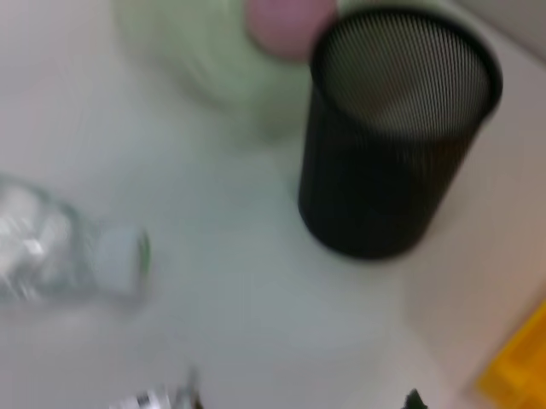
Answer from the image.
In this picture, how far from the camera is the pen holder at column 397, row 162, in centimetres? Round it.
Approximately 23 cm
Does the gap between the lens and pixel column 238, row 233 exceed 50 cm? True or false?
False
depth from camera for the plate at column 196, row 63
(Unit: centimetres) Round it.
Approximately 38 cm
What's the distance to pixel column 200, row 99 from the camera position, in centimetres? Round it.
Approximately 38 cm
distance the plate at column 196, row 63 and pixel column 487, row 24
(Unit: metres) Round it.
Approximately 0.24 m
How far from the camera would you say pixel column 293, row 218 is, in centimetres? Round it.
Approximately 32 cm
